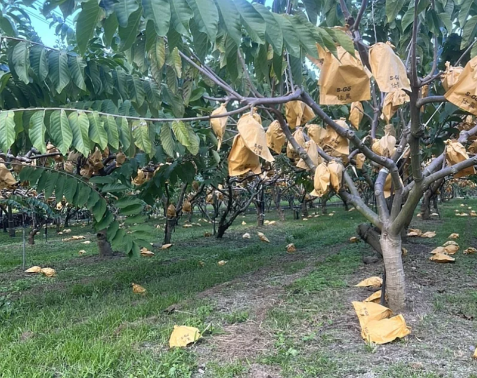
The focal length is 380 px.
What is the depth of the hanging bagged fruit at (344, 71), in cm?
211.1
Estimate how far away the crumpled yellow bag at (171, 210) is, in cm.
843.0
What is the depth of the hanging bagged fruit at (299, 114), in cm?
292.2
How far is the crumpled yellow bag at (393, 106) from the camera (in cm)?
253.1
